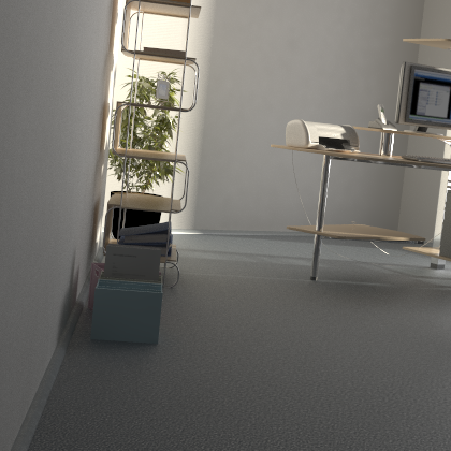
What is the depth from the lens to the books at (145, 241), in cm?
493.0
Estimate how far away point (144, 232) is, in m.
4.873
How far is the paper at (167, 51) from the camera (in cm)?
495.0
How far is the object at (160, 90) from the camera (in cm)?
486.6
